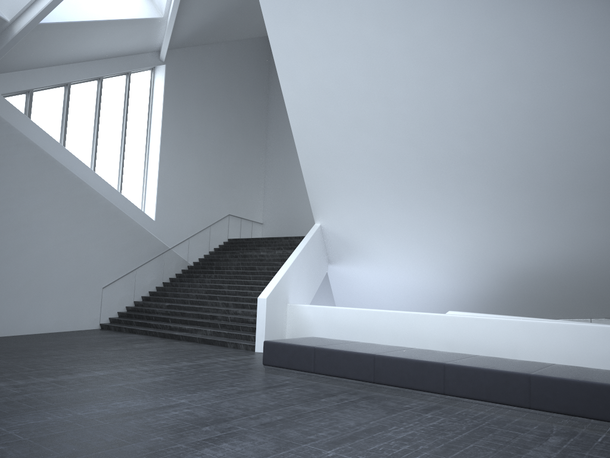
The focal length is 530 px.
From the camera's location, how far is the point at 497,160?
11.6 meters

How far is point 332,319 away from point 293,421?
283 inches

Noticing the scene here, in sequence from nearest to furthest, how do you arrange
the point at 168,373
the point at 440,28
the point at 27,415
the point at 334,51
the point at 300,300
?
the point at 27,415, the point at 168,373, the point at 440,28, the point at 334,51, the point at 300,300

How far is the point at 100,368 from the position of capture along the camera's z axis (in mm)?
9238

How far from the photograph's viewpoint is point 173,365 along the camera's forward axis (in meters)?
9.88

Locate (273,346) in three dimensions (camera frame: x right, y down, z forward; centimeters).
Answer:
(-56, 209, 941)

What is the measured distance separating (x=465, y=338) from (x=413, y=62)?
589cm

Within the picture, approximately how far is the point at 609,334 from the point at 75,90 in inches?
618

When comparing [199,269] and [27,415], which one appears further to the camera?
[199,269]

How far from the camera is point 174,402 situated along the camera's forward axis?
6.88 meters

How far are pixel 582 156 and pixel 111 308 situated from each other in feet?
46.0

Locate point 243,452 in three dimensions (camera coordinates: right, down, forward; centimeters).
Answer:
(-57, 210, 497)

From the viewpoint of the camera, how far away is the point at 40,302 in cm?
1449

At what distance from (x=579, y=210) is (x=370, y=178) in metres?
5.38

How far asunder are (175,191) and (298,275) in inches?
289

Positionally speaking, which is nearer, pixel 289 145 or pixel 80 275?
pixel 80 275

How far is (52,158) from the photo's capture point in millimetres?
14896

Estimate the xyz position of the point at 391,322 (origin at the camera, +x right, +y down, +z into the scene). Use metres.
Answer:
(2.00, 2.18, 12.27)

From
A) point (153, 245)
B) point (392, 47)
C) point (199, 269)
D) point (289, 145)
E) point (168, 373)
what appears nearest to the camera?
point (168, 373)

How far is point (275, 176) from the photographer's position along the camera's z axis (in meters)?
26.9

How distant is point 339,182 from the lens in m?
15.7

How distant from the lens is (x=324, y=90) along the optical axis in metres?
13.3

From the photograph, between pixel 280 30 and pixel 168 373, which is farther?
pixel 280 30
